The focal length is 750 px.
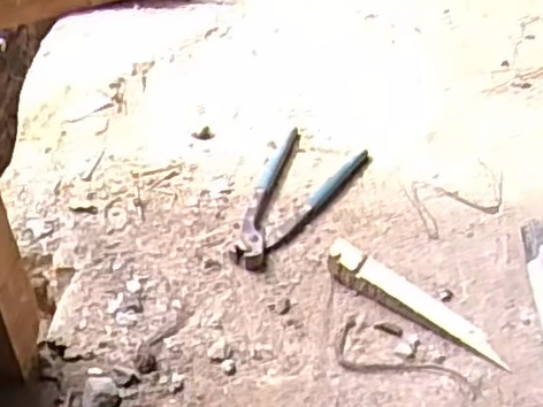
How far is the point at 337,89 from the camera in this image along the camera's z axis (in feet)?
3.361

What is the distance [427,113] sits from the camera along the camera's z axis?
3.177 feet

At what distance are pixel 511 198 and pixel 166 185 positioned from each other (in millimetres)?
406

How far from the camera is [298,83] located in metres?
1.035

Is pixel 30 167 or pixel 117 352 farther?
pixel 30 167

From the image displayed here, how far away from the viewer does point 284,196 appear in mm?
871

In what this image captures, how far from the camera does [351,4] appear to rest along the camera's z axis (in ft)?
3.879

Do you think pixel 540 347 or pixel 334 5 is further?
pixel 334 5

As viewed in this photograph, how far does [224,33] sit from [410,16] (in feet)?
0.948

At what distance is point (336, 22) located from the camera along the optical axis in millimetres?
1146

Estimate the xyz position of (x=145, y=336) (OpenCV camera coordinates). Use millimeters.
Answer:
(-124, 131, 736)

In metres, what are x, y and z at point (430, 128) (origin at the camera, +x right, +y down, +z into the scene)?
(0.203, -0.096, 0.947)

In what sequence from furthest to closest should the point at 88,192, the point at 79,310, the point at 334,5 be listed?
1. the point at 334,5
2. the point at 88,192
3. the point at 79,310

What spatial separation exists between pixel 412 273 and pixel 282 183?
0.194m

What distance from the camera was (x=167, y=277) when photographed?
0.791m

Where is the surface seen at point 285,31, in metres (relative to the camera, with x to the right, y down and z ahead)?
(0.022, -0.259, 1.123)

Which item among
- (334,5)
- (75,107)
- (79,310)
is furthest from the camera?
(334,5)

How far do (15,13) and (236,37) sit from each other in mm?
330

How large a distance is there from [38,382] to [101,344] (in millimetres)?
66

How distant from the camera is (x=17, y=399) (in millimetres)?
677

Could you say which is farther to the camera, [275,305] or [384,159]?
[384,159]

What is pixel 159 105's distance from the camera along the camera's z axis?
38.88 inches

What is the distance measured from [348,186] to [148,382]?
0.333 metres
